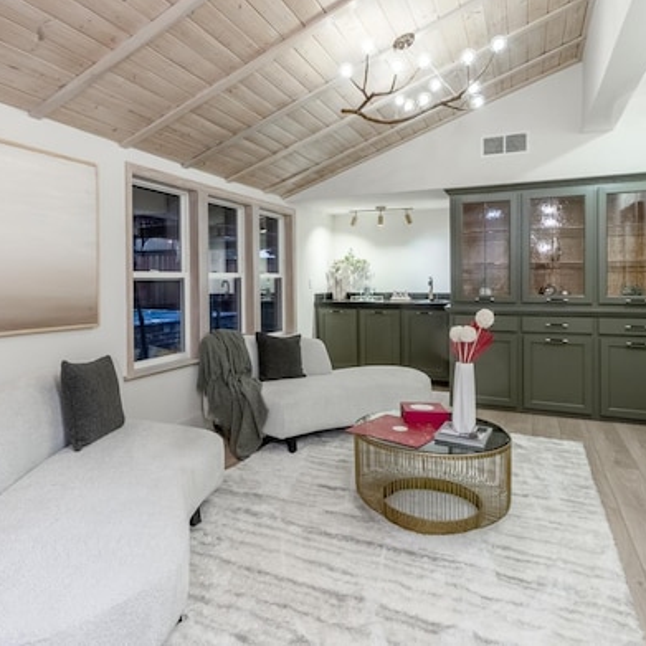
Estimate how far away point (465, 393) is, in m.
2.54
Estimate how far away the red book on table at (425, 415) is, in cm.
271.1
